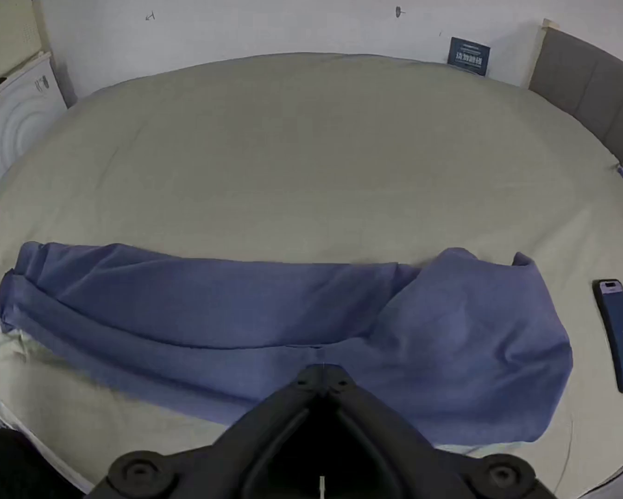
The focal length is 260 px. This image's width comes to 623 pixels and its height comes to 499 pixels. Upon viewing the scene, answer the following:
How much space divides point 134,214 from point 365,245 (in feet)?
0.933

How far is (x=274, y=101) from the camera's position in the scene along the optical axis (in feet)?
1.514

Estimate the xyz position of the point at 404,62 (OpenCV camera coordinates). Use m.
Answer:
(0.297, -0.622, 0.694)

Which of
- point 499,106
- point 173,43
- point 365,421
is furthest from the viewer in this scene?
point 173,43

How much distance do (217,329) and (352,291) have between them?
0.322ft

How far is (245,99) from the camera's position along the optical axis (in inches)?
18.95

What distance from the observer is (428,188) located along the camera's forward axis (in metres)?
0.292

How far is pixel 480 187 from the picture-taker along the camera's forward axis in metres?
0.294

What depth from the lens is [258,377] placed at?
14.8 centimetres

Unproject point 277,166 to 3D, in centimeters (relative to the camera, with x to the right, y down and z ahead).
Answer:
(-4.5, -10.6, 32.6)

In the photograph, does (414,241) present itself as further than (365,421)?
Yes

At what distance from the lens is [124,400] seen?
16.4 centimetres

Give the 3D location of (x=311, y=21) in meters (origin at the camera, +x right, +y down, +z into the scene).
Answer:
(-0.016, -0.830, 0.724)

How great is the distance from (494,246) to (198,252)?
310mm

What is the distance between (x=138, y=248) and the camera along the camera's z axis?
9.64 inches

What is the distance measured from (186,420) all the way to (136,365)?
0.056 m

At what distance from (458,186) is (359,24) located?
0.850 meters

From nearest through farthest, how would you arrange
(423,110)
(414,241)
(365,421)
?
1. (365,421)
2. (414,241)
3. (423,110)

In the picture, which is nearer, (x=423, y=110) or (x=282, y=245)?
(x=282, y=245)

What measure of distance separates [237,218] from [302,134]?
18.2 centimetres

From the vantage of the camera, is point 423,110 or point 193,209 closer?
point 193,209

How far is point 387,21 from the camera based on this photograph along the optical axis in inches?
27.36

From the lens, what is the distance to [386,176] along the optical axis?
0.306 m
